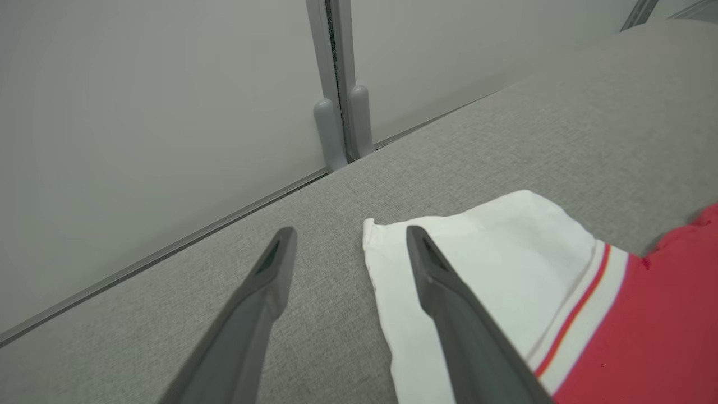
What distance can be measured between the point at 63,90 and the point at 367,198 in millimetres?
371

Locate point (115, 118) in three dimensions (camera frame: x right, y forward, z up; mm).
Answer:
(-314, 335, 122)

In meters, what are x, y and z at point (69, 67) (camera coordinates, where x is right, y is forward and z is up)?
(-0.319, 0.277, 0.161)

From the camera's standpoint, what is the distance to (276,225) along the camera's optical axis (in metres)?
0.219

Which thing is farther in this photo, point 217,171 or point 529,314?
point 217,171

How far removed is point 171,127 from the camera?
38.1 cm

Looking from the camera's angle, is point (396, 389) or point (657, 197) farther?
point (657, 197)

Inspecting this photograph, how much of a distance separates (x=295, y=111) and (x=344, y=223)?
336 millimetres

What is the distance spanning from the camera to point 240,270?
194mm

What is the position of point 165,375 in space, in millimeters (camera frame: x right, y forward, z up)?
(-115, 155, -95)

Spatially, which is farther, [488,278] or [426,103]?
[426,103]

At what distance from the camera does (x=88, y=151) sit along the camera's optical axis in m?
0.342

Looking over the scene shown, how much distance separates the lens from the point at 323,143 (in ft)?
1.804

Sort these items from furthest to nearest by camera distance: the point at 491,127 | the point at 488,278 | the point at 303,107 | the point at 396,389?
the point at 303,107
the point at 491,127
the point at 488,278
the point at 396,389

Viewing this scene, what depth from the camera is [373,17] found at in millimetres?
409

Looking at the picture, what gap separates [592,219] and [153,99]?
487 millimetres

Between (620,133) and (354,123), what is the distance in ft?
1.343

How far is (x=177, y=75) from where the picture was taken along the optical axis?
34.2 centimetres

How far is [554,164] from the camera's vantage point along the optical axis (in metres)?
0.228

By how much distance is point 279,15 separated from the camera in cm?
35.8

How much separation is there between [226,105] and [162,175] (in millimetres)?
151

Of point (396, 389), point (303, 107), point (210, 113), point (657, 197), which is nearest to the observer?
point (396, 389)

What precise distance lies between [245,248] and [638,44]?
588 millimetres
